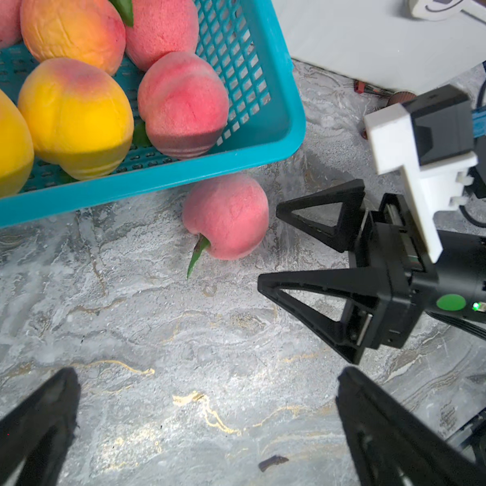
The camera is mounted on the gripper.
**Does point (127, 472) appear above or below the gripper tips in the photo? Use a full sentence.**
In the photo, point (127, 472) is below the gripper tips.

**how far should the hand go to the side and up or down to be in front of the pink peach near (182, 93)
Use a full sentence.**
The lateral and vertical move bringing the gripper in line with the pink peach near (182, 93) is 2.1 cm to the left and 8.1 cm up.

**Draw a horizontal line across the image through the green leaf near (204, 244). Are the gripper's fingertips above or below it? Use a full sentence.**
The gripper's fingertips appear below the green leaf near (204, 244) in the image.

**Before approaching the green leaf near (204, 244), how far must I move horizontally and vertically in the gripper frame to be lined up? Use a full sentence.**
Move the gripper 0.5 cm to the left and 3.1 cm down.

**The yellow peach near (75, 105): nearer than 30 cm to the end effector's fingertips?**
Yes

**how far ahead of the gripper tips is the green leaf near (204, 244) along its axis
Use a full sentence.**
Measured along the approach axis, the fingertips are short of the green leaf near (204, 244) by 14.8 cm.

